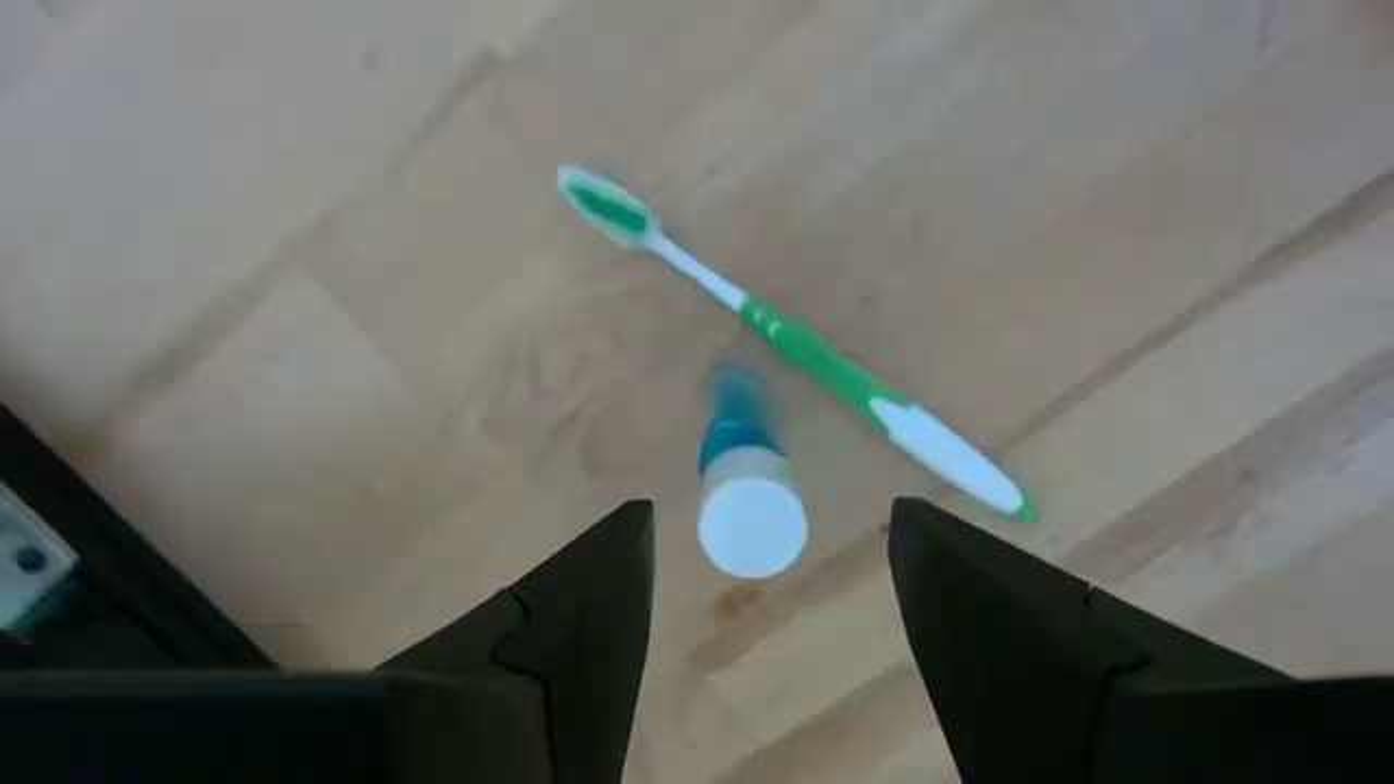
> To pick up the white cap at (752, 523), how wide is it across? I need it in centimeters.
The span of the white cap at (752, 523) from edge to edge is 2.1 centimeters.
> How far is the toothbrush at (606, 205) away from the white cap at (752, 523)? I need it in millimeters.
The straight-line distance between the toothbrush at (606, 205) and the white cap at (752, 523) is 102 millimeters.
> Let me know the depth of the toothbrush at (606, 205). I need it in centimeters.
The toothbrush at (606, 205) is at a depth of 19.6 centimeters.
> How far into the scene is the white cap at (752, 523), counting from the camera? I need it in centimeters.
The z-distance from the camera to the white cap at (752, 523) is 14.2 centimeters.
